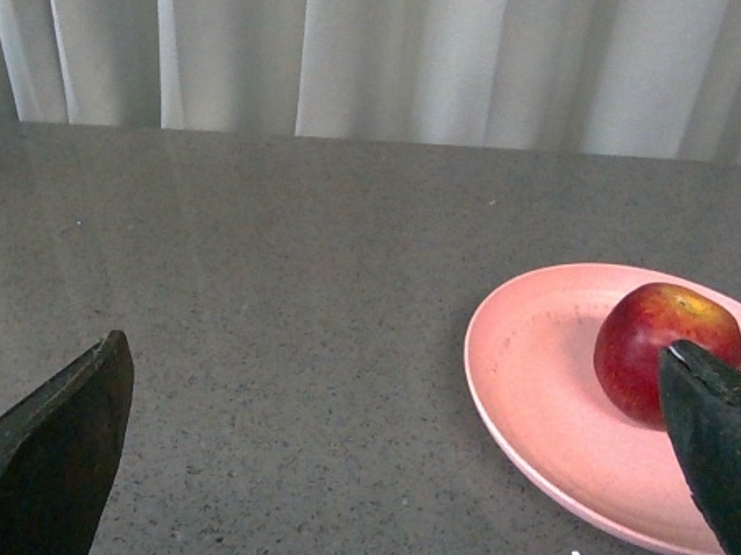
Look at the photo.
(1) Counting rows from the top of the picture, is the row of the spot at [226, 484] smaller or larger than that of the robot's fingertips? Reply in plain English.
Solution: The row number is larger for the spot at [226, 484].
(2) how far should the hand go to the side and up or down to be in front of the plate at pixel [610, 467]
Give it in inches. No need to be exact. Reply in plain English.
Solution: Jog 6 in right and 9 in down.
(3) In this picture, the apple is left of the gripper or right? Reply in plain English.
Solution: right
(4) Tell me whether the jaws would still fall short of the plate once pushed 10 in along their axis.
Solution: No
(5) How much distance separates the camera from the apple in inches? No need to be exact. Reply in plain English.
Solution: Looks like 14 in.
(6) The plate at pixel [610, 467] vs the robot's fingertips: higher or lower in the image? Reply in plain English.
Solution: The plate at pixel [610, 467] is lower in the image.
